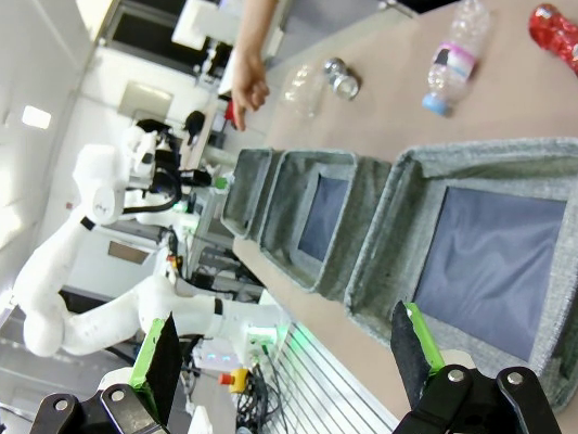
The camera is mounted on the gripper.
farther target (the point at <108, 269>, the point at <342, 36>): point at <108, 269>
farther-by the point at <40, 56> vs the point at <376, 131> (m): 2.7
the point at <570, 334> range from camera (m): 0.3
